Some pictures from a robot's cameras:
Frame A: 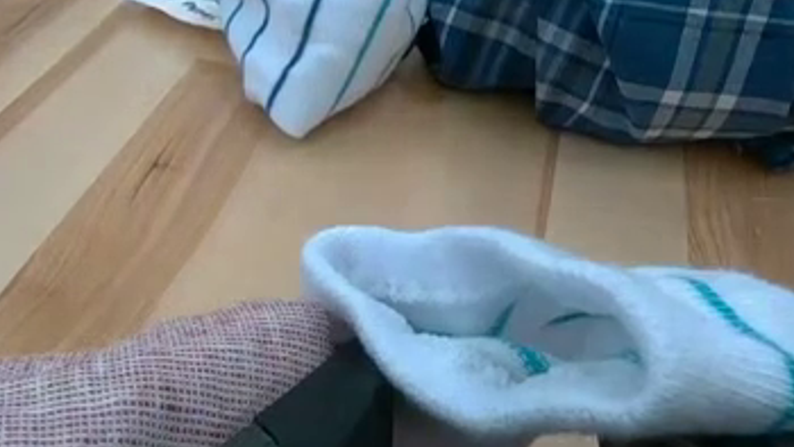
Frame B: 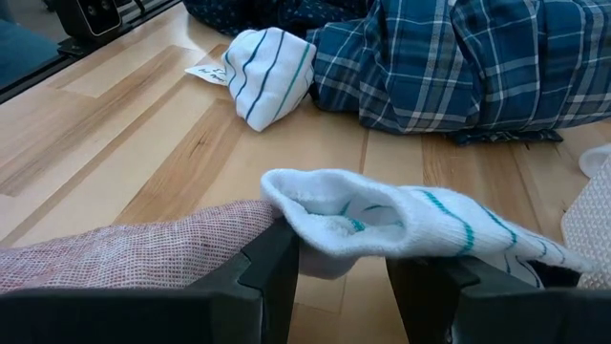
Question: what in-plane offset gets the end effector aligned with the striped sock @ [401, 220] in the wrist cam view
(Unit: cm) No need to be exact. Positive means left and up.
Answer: -1, 2

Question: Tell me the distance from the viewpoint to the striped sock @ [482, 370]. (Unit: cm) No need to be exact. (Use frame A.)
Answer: 9

